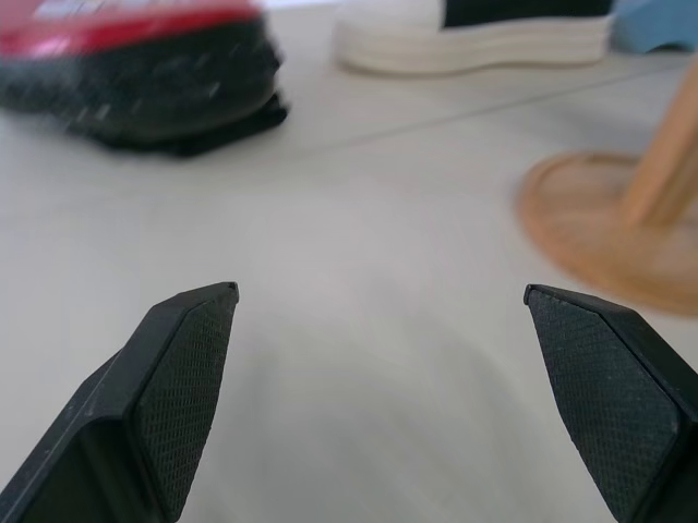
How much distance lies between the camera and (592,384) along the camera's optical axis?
75mm

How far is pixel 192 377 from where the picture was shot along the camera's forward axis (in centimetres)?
7.4

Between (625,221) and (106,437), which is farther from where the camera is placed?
(625,221)

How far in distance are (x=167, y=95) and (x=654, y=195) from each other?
0.795 feet

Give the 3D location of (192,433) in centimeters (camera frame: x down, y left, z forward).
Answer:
(2.9, 2.6, 7.3)

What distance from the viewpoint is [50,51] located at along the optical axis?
0.204 m

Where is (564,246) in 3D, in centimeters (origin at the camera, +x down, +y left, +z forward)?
(-0.8, -10.0, 19.8)

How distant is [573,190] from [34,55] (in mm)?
280

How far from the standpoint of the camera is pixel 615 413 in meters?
0.068

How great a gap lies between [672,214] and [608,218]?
2.7 centimetres

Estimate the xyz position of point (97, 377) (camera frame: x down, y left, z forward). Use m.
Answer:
(0.017, 0.037, 0.064)

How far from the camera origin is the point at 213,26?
0.219 meters

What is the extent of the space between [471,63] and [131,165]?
28.5cm

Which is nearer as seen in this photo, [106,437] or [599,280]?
[106,437]

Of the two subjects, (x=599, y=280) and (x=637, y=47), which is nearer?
(x=599, y=280)

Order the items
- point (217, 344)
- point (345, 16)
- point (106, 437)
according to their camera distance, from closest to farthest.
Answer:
point (106, 437) → point (217, 344) → point (345, 16)

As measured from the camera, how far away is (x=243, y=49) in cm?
23.4

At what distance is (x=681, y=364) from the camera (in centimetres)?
6.3

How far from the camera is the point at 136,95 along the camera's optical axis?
0.710ft

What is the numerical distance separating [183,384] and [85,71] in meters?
0.204

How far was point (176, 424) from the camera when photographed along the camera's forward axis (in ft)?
0.219

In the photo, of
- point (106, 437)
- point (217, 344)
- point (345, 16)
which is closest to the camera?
point (106, 437)
